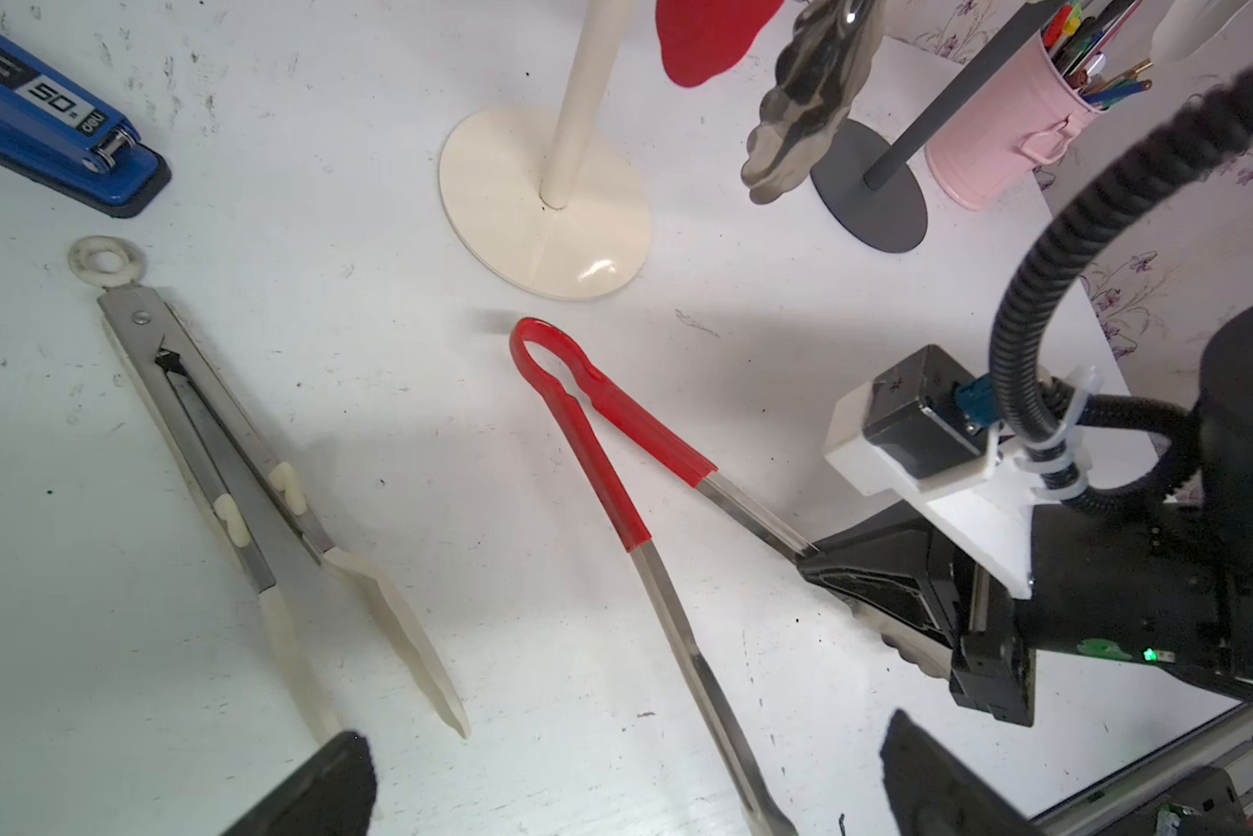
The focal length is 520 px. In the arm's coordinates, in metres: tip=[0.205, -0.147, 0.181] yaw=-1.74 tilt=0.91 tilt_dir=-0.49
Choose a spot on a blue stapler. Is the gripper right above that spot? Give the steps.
Blue stapler: pixel (24, 105)
Going straight down, the gripper lands at: (496, 710)
Error right in the image ≈ -0.214 m
Error up in the image ≈ 0.216 m
Image right, in the arm's axes = (cos(yaw), sin(yaw)) = (cos(-1.74), sin(-1.74)) = (-0.168, -0.986)
Image up, in the arm's axes = (-sin(yaw), cos(yaw)) = (0.986, -0.168)
Move = error right × image right + error up × image up = -0.214 × (-0.168, -0.986) + 0.216 × (0.986, -0.168) = (0.249, 0.175) m
Goal = tip + move = (0.205, -0.147) + (0.249, 0.175) = (0.454, 0.028) m
Distance to move = √(0.249² + 0.175²) = 0.304 m
Lined up (within 0.02 m)? 0.304 ≥ 0.02, so no
